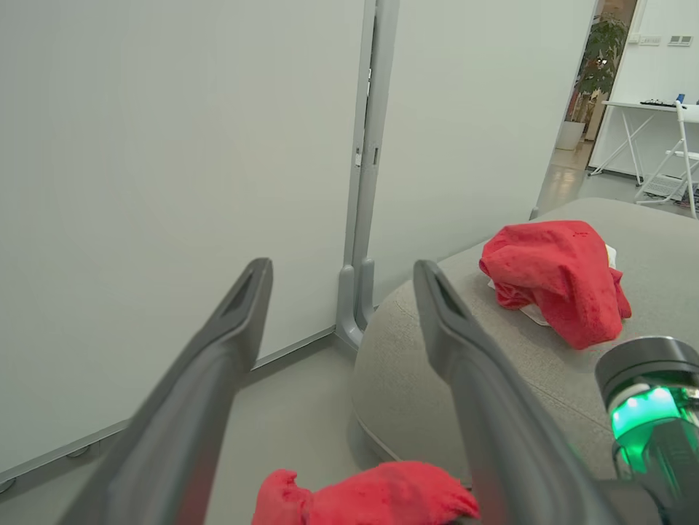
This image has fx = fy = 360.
**Is it more than 200 mm from the camera to point (10, 346)?**
yes

**I need to know which is nearer the camera, point (71, 146) or the cushion seen at (689, 291).**
point (71, 146)

**Check if point (322, 433) is closer to camera than point (512, 138).**
yes

**What is the distance between point (10, 346) and the cushion seen at (689, 291), measured point to point in millimeters?**
roughly 953 mm

**the depth at point (492, 47) in millimeters?**
roughly 850 mm

**Distance of point (253, 233) relative to point (322, 433) in millimeters?**
roughly 395 mm

